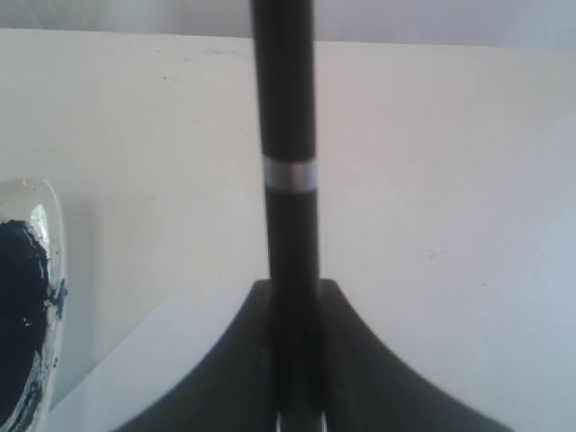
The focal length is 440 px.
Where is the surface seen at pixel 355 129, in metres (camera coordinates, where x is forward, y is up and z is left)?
(0.401, 0.061, -0.063)

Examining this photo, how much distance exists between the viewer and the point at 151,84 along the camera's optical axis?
17.90 inches

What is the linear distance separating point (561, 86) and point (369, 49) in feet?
0.605

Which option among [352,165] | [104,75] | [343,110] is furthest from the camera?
[104,75]

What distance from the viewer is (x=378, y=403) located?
0.064 meters

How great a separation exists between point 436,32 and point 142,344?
18.15 inches

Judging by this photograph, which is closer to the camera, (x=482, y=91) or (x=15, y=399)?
(x=15, y=399)

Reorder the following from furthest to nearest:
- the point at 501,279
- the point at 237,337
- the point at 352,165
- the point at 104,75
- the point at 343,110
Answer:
the point at 104,75 > the point at 343,110 > the point at 352,165 > the point at 501,279 > the point at 237,337

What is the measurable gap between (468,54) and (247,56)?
0.227 m

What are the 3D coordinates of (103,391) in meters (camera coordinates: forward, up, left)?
(0.279, -0.121, 0.114)

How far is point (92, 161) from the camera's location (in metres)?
0.395

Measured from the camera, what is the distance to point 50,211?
1.088 feet

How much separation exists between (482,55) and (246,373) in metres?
0.462

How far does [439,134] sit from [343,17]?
8.80 inches

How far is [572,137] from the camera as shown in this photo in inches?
14.99

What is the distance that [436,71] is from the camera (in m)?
0.441

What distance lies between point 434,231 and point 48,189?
0.967ft

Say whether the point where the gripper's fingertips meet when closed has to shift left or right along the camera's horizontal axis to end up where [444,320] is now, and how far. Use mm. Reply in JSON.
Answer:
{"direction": "right", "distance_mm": 102}

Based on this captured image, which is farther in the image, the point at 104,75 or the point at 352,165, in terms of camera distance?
the point at 104,75

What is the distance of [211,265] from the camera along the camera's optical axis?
12.85 inches

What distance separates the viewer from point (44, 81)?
0.466 meters

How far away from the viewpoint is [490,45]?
0.526m

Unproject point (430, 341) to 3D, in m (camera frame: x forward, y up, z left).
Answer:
(0.286, -0.093, -0.092)

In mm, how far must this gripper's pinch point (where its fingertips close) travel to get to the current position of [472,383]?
202

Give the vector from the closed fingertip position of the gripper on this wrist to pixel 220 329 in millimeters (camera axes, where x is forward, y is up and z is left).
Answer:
(177, -55, 46)

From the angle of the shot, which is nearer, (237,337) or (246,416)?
(246,416)

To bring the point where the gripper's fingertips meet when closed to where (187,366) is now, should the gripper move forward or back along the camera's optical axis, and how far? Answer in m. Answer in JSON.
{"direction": "forward", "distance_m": 0.164}
